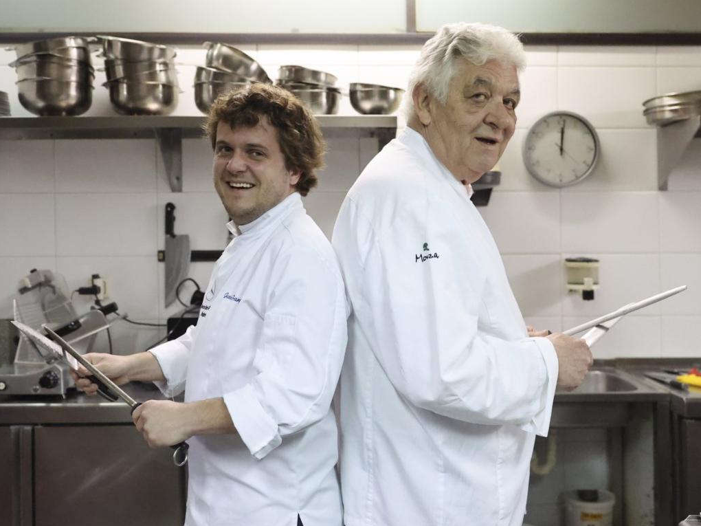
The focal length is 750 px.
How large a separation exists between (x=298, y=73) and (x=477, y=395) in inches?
61.8

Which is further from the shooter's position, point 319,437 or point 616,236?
point 616,236

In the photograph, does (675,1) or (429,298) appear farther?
(675,1)

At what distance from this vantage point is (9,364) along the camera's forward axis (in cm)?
260

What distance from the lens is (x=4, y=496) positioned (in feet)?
7.18

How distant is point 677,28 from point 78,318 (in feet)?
7.91

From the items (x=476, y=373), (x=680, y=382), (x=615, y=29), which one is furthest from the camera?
(x=615, y=29)

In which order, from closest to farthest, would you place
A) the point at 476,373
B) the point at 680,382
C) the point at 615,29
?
the point at 476,373 < the point at 680,382 < the point at 615,29

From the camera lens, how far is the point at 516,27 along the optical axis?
2828 millimetres

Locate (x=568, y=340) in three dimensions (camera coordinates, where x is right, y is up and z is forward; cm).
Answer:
(39, -14, 136)

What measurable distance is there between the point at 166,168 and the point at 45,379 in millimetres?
866

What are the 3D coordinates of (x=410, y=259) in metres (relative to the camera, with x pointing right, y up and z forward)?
(0.10, 0.01, 1.24)

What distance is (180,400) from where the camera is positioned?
2.29m

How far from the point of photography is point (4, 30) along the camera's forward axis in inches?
110

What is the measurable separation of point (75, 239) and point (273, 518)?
1816 millimetres

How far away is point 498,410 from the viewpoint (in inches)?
48.2

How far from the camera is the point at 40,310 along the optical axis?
2561mm

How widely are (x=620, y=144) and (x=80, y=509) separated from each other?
2.24 metres

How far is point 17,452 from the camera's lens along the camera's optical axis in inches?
86.7

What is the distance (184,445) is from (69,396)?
115cm

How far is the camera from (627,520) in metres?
2.71

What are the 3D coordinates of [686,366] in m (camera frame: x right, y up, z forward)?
(1.26, -0.39, 2.80)

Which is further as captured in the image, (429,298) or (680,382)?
(680,382)
